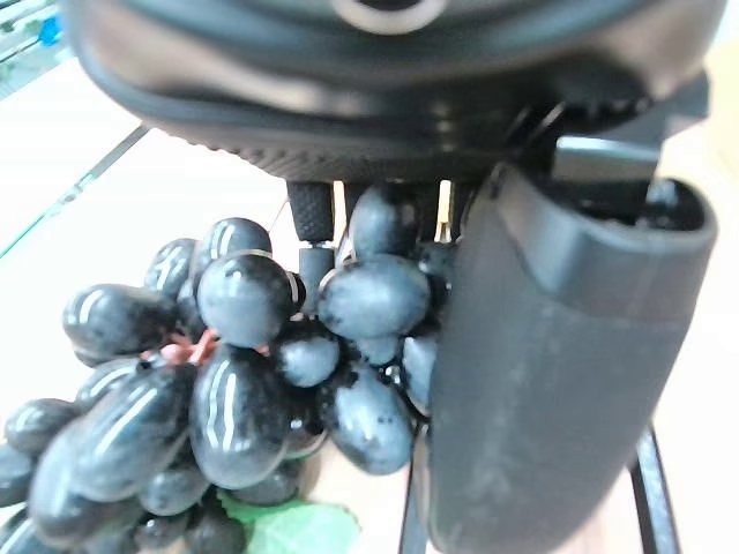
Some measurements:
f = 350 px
<question>The spot at pixel (692, 105) and the spot at pixel (43, 247): how much farther off is the second one in inches?</question>
<answer>7.3 inches.</answer>
<question>What's the distance from my viewpoint to the spot at pixel (396, 201) in inches?</question>
<answer>3.5 inches.</answer>
<question>Along the viewing direction, how far away is the spot at pixel (35, 523) in inches?</question>
<answer>3.0 inches.</answer>
<question>what is distance between the spot at pixel (173, 197) and the spot at pixel (628, 455)
Use inches.</question>
<answer>12.3 inches.</answer>
